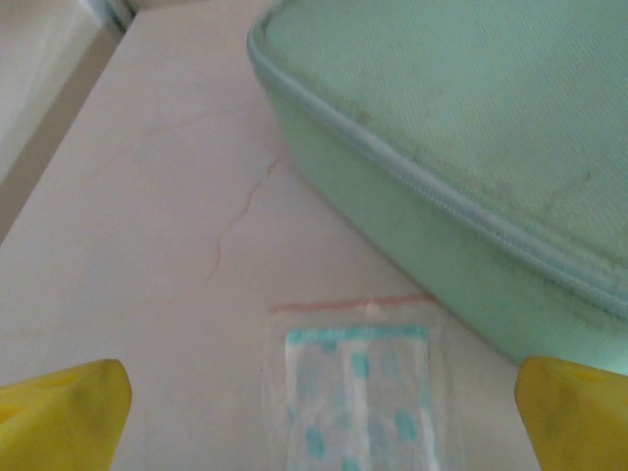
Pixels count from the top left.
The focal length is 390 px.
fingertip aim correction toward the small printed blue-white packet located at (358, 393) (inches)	right: 0.7; down: 2.6
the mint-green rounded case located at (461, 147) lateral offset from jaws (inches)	right: 1.8
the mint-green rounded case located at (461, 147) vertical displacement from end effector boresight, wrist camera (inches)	up: 1.7
